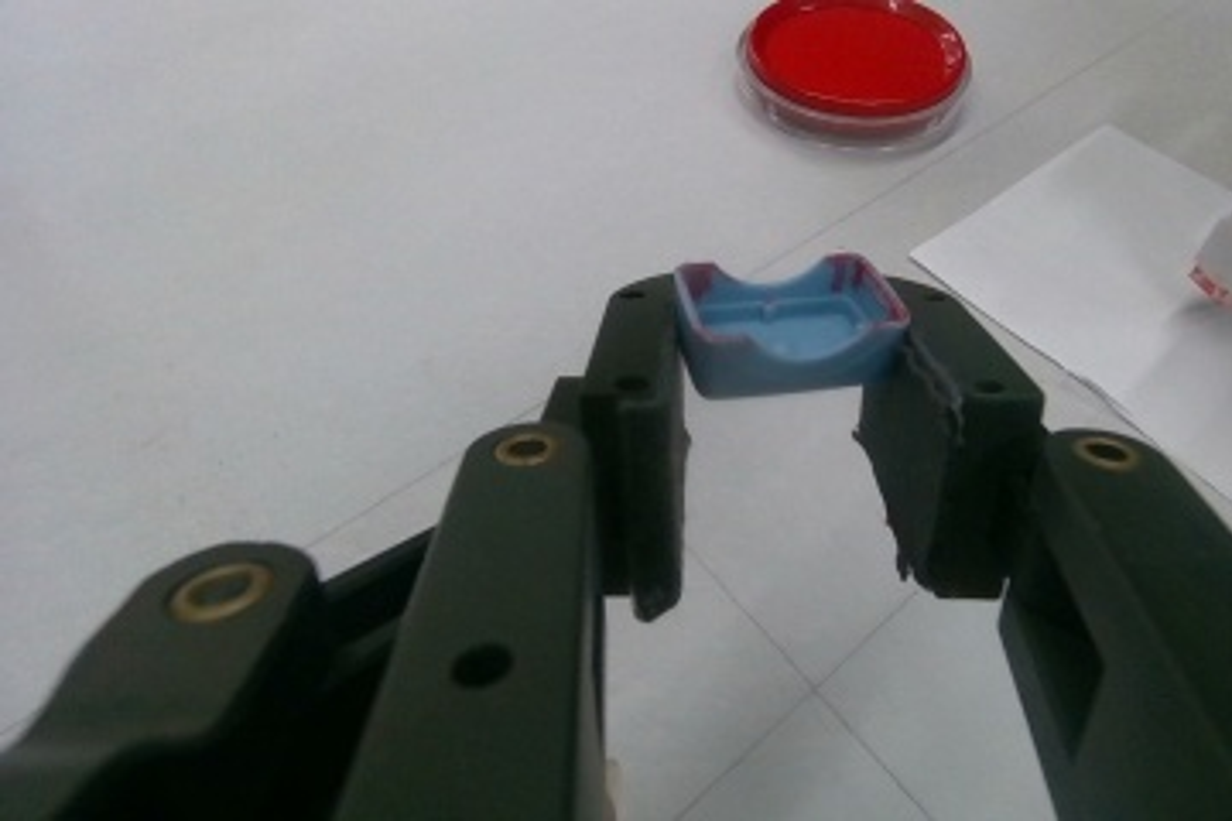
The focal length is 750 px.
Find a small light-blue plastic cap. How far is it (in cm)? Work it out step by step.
Position in the image: (788, 323)
Opposite edges: (682, 333), (907, 318)
Span in the image = √((907 − 682)² + (333 − 318)²) = 225 px
Physical span ≈ 2.5 cm
Distance = focal length × physical span / span in the image = 750 × 2.5 / 225 = 8.3 cm
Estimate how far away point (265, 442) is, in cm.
17.4
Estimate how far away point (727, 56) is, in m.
0.27
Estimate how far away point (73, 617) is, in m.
0.15
